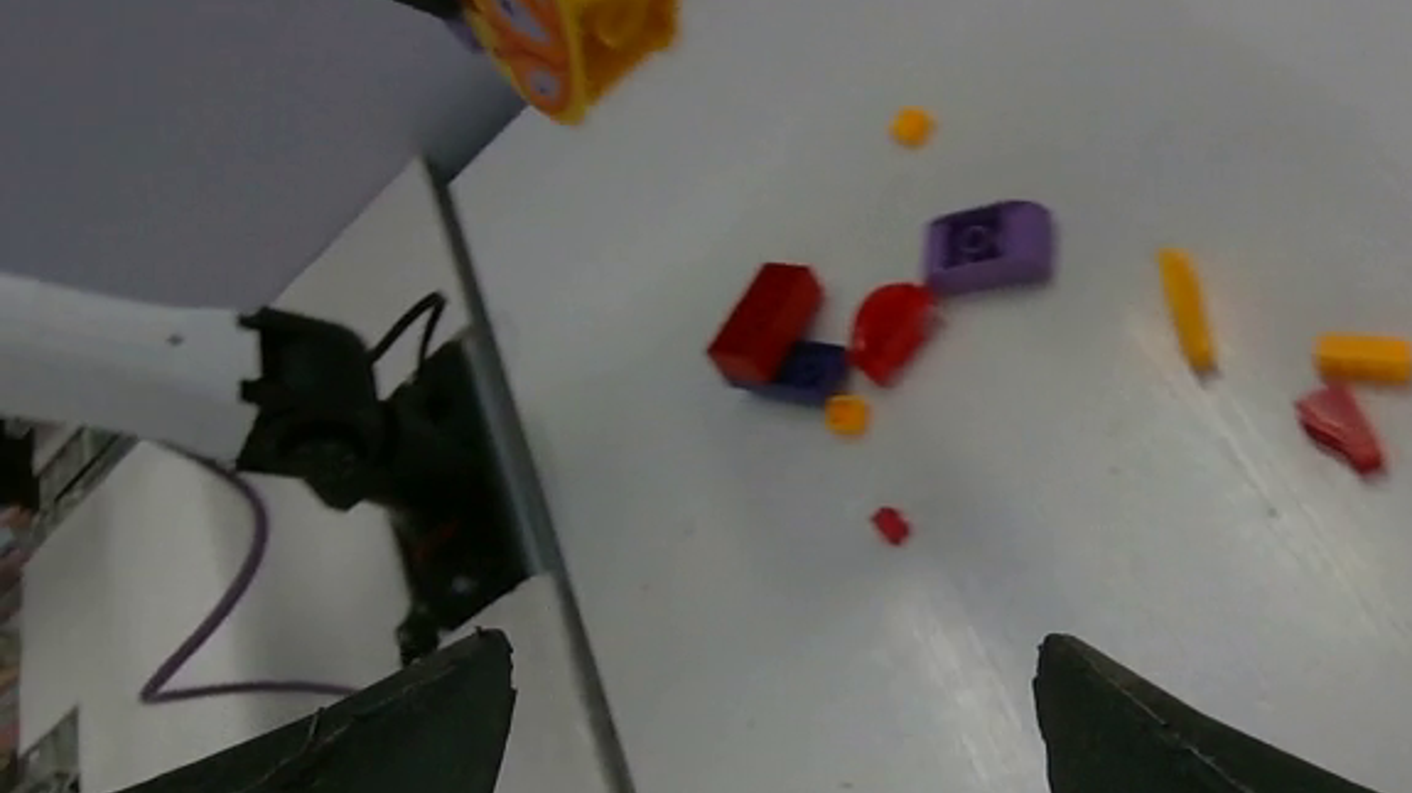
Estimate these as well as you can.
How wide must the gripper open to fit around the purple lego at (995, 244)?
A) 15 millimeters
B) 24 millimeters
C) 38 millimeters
C
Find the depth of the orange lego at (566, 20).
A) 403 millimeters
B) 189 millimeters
B
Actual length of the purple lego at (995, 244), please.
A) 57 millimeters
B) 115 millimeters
A
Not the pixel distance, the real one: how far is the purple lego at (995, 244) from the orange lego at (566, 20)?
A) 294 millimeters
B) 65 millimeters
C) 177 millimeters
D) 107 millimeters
A
